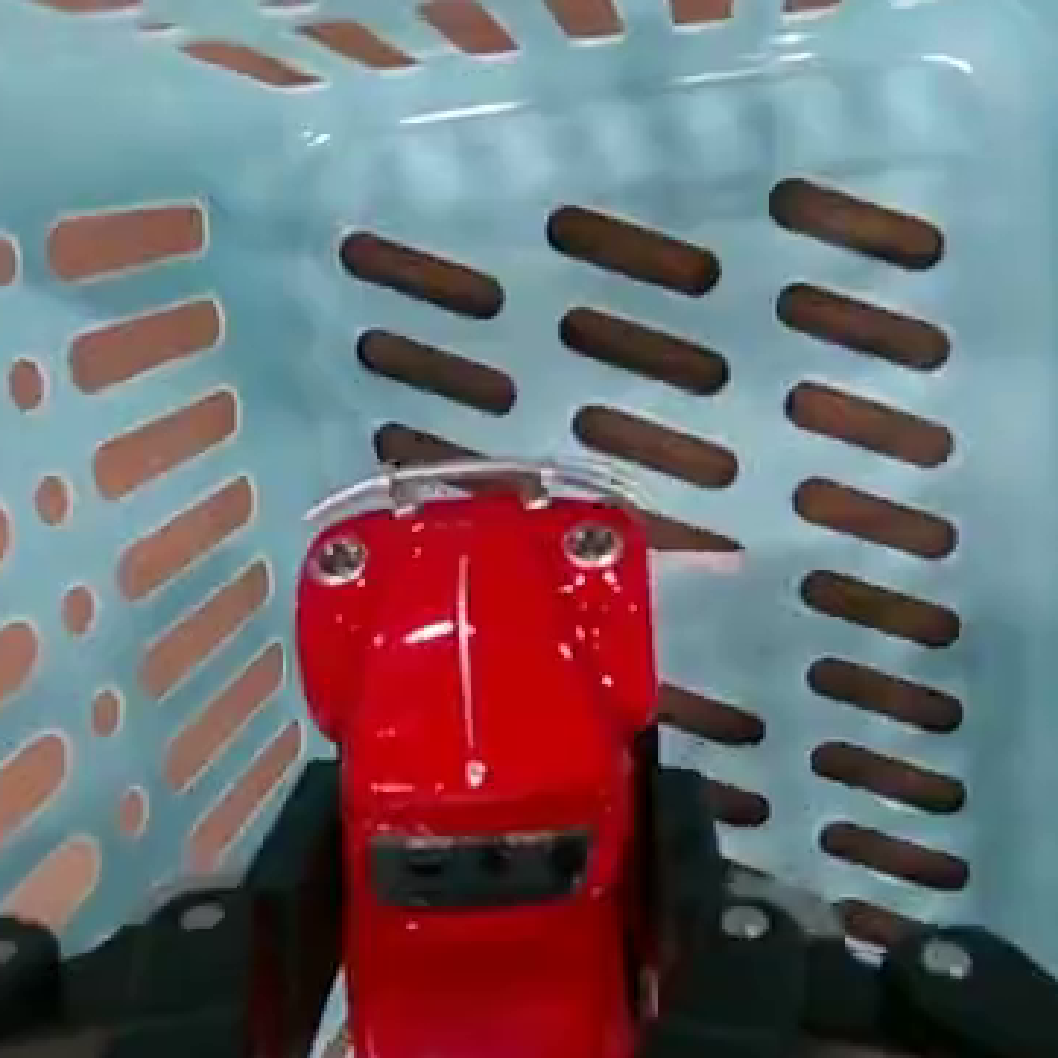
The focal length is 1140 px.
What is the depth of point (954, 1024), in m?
0.093
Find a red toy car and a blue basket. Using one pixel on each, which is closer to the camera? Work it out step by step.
Red toy car: at (480, 702), depth ≈ 13.0 cm
Blue basket: at (884, 176), depth ≈ 23.3 cm
Compare the depths: 13.0 < 23.3
Closer: red toy car
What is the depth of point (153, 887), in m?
0.200
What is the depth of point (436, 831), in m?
0.127
